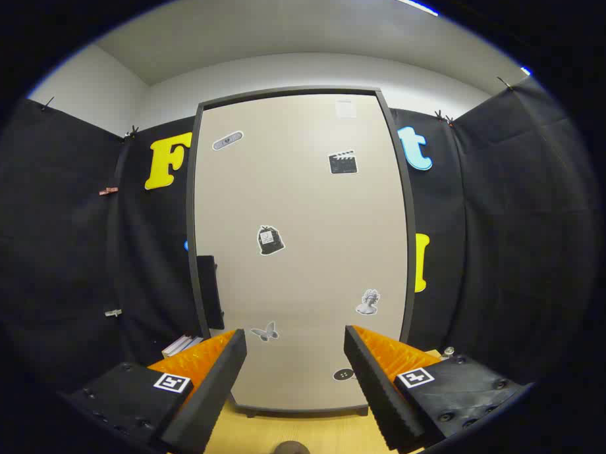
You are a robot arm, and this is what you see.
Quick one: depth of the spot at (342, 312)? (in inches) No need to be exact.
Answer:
13 inches
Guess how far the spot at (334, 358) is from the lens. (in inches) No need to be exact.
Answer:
13 inches
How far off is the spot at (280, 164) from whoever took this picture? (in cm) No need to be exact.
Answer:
34 centimetres
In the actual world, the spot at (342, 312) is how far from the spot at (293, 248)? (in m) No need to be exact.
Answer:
0.15 metres
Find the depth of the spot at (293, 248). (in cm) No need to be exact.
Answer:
33 centimetres
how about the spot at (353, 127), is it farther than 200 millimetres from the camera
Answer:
Yes
